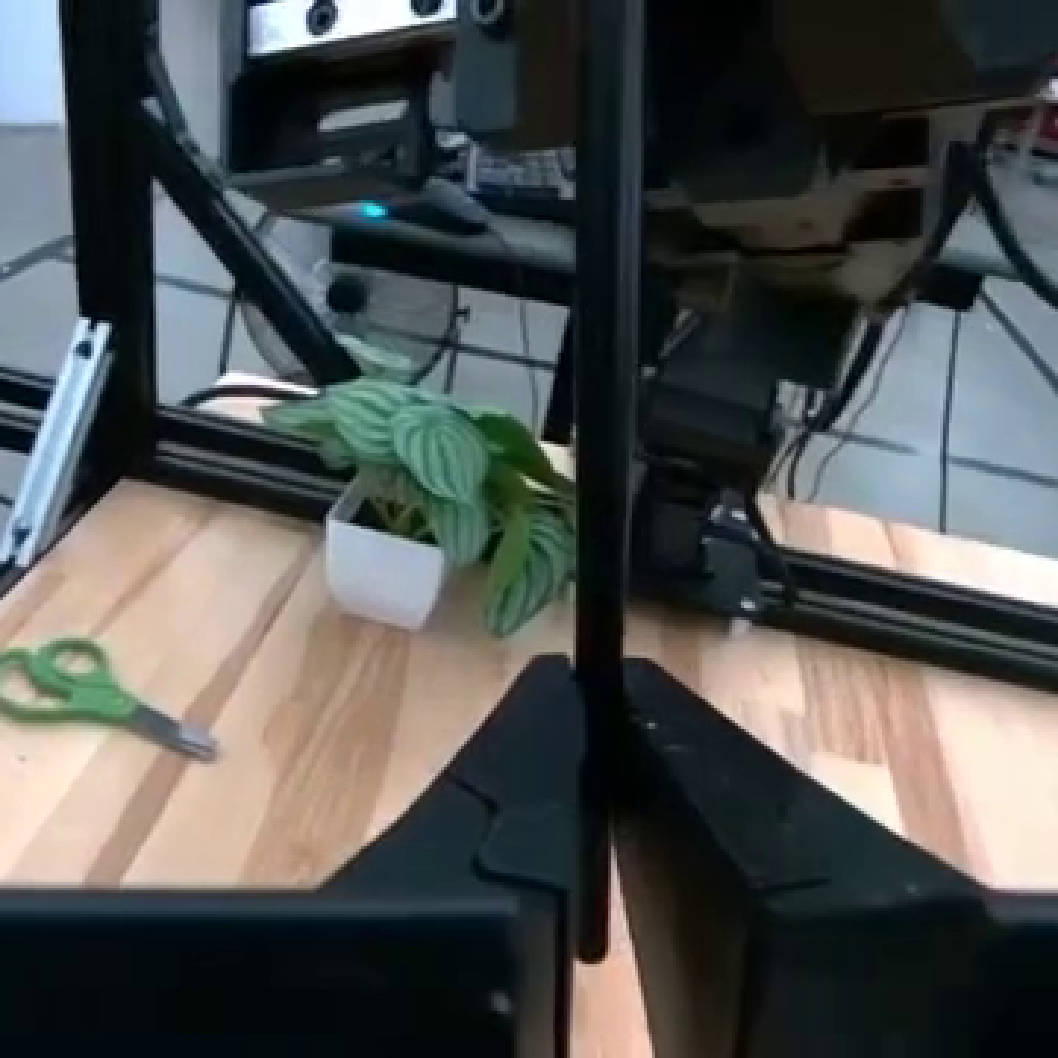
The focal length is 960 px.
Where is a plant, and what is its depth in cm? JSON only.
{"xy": [468, 489], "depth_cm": 47.5}
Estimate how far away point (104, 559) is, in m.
0.565
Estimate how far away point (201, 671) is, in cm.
50.2
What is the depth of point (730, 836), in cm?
6.5
